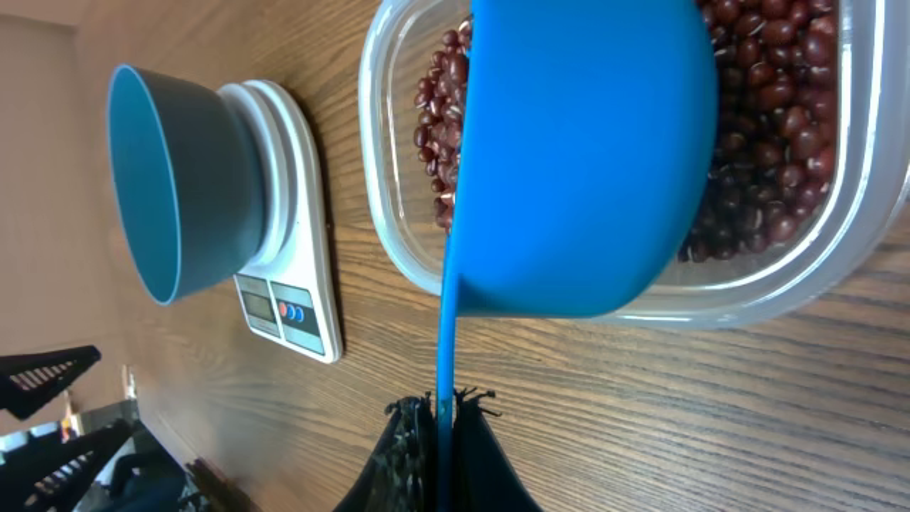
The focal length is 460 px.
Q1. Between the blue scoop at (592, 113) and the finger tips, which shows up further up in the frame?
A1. The blue scoop at (592, 113)

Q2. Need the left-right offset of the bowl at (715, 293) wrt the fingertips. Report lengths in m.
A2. 0.064 metres right

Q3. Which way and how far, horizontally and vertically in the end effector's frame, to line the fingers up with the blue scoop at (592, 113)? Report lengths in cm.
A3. 2.7 centimetres right, then 5.9 centimetres up

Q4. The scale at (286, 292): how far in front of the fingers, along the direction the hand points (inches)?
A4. 10.0 inches

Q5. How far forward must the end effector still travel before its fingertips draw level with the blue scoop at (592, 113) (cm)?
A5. 2.1 centimetres

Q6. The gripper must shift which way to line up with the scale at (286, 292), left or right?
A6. Left

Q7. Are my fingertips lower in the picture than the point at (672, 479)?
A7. No

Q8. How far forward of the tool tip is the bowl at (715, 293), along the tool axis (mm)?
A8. 26 millimetres

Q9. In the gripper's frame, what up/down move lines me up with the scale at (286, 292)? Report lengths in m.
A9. 0.112 metres down

